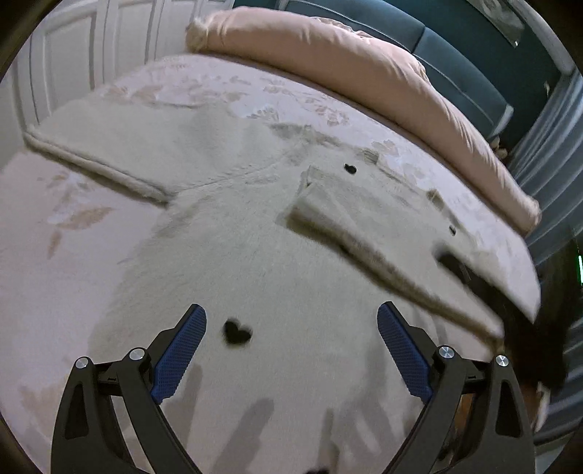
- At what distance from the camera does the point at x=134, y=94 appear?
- 249 millimetres.
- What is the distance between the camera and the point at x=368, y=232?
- 232 millimetres.
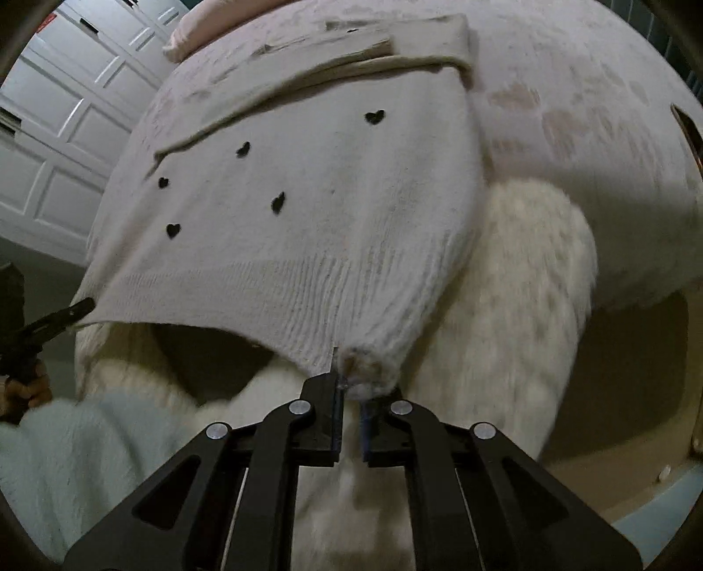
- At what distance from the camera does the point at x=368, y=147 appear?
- 202 millimetres.
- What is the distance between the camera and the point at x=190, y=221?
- 259 millimetres.
